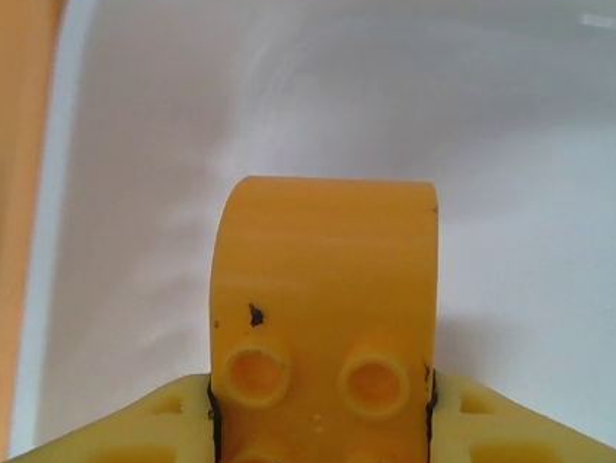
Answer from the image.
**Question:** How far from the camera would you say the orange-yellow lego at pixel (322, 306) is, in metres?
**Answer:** about 0.078 metres

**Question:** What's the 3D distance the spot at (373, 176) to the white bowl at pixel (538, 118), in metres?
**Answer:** about 0.045 metres

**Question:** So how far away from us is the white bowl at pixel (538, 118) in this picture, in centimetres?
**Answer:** about 14.4 centimetres

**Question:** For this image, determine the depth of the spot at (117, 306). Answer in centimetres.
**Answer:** about 13.1 centimetres

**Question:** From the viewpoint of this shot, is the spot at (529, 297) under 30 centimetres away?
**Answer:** yes

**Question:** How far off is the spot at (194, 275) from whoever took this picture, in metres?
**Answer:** about 0.159 metres

